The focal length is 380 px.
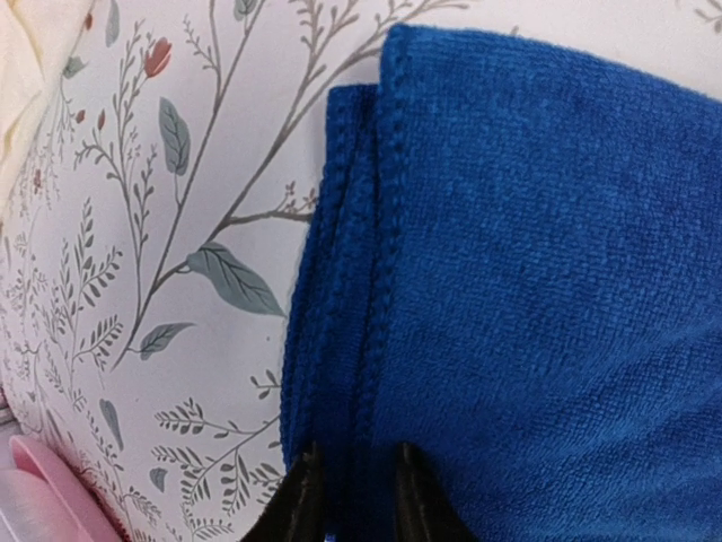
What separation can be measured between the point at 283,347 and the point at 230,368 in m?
0.025

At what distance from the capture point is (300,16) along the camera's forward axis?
3.58 inches

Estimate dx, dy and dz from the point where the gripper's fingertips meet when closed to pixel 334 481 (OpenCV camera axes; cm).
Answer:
(-0.7, 0.9, 0.3)

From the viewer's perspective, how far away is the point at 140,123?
0.398 ft

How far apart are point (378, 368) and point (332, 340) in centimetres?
1.3

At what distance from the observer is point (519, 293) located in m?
0.071

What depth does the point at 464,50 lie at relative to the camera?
6.9 cm

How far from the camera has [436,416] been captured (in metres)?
0.083

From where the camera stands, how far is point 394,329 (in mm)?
84

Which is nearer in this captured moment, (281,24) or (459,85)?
(459,85)

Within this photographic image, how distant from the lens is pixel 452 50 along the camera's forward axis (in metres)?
0.070

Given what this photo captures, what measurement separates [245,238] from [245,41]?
6.0 centimetres

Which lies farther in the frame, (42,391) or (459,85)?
(42,391)

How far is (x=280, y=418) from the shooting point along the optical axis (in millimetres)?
109

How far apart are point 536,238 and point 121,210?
0.470 feet

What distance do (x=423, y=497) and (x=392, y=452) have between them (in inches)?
0.91

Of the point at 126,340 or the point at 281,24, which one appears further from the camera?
the point at 126,340

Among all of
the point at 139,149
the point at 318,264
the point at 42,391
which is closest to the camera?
the point at 318,264

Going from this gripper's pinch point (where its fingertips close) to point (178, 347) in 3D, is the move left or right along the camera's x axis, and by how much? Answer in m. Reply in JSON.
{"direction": "left", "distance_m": 0.065}

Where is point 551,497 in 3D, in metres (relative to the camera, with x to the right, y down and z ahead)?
(0.046, 0.055, 0.072)

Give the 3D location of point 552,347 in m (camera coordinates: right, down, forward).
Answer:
(0.039, 0.016, 0.069)

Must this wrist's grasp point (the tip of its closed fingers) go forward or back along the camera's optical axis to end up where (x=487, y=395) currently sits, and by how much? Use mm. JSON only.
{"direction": "back", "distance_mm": 17}

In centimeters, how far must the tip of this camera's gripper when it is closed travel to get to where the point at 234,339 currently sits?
5.3

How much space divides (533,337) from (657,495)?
0.054 meters

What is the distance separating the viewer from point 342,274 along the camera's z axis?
0.087 metres

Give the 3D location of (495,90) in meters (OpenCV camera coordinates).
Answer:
(0.028, -0.035, 0.069)

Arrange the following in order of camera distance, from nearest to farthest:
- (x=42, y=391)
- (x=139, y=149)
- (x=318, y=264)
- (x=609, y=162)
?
(x=609, y=162), (x=318, y=264), (x=139, y=149), (x=42, y=391)
